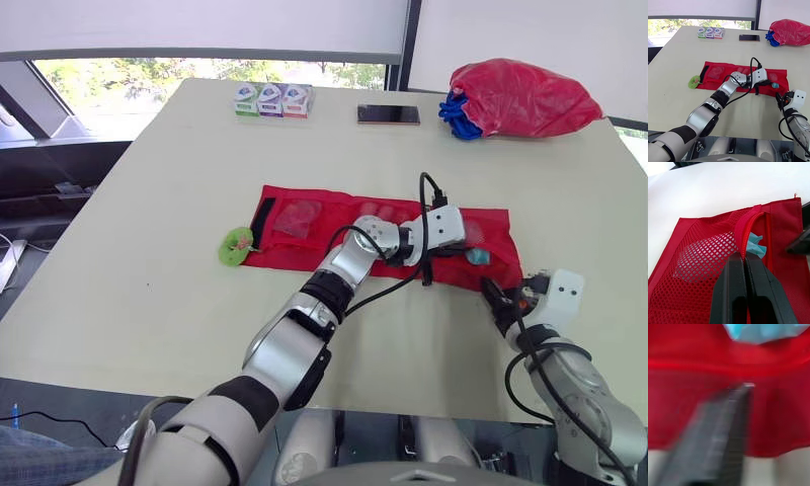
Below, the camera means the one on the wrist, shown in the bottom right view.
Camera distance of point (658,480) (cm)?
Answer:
6.4 cm.
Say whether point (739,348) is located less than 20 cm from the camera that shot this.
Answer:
Yes.
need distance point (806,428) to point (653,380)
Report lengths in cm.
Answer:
6.4 cm.
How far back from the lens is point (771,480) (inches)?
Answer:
4.2 in.
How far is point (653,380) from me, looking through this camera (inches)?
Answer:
5.0 in.
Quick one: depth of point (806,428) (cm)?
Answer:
9.9 cm.
